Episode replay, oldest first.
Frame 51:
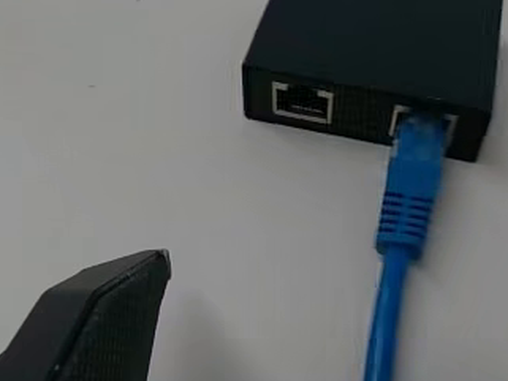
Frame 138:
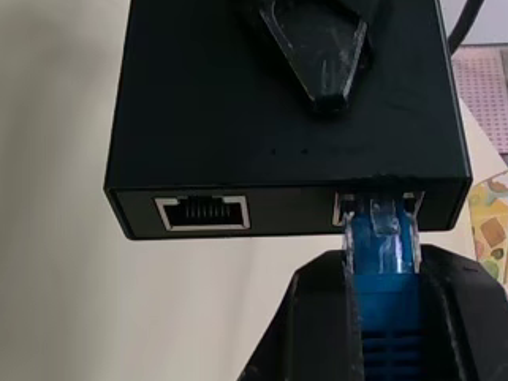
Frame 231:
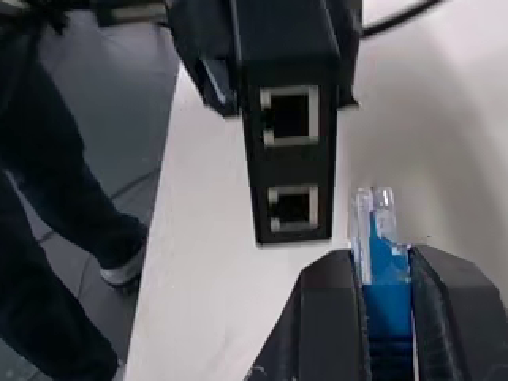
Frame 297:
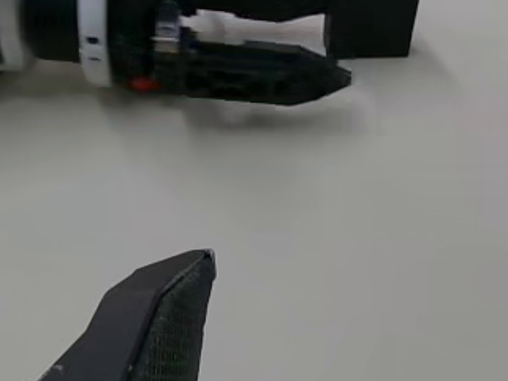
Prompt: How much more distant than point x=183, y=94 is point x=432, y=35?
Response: 0.067 metres.

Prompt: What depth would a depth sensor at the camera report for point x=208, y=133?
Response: 0.289 metres.

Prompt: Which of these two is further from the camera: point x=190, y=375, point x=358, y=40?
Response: Point x=358, y=40.

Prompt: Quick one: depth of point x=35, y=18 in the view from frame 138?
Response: 0.260 metres.

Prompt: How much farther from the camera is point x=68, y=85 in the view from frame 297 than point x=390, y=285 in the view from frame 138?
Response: 0.222 metres.

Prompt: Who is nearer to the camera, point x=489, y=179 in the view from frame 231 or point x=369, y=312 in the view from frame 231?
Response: Point x=369, y=312 in the view from frame 231.

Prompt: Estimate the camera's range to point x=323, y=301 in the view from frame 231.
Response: 0.077 metres.

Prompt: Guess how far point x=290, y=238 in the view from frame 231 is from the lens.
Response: 0.150 metres.

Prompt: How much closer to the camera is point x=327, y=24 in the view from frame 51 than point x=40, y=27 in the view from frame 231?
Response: 0.171 metres.

